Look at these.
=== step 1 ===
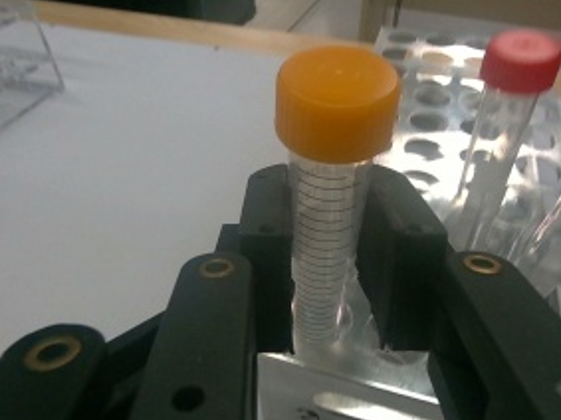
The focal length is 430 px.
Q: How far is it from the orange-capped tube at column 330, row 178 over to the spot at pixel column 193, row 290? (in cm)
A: 3.0 centimetres
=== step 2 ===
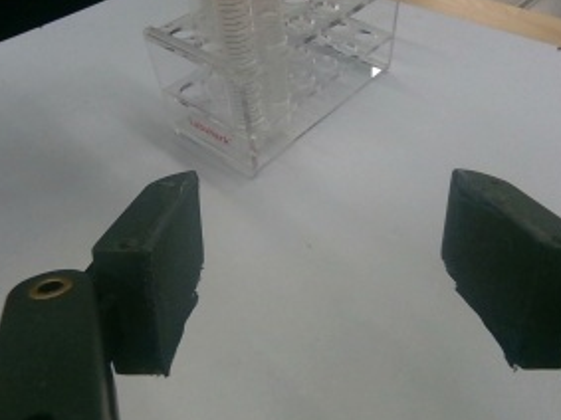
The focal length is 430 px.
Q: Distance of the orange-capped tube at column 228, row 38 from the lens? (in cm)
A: 21.1 centimetres
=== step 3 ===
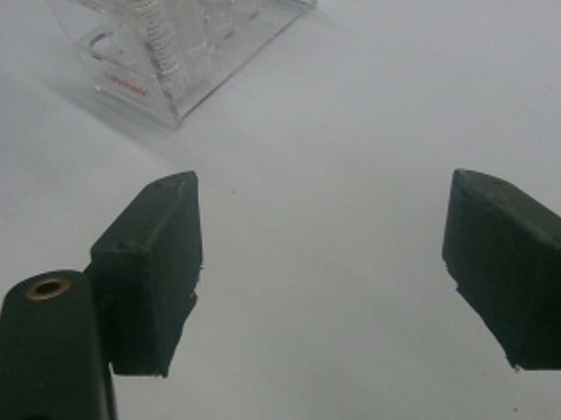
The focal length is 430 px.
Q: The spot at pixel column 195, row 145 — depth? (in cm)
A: 24.9 centimetres
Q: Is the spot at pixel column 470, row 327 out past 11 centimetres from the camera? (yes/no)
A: Yes
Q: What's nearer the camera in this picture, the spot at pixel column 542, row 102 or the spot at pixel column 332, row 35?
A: The spot at pixel column 542, row 102
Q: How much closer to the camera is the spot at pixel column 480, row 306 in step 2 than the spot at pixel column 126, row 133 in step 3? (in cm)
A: 17.3 centimetres
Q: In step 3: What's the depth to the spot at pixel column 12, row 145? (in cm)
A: 26.3 centimetres
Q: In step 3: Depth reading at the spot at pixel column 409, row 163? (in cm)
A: 22.8 centimetres
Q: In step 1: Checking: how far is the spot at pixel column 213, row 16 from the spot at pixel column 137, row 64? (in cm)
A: 141.8 centimetres
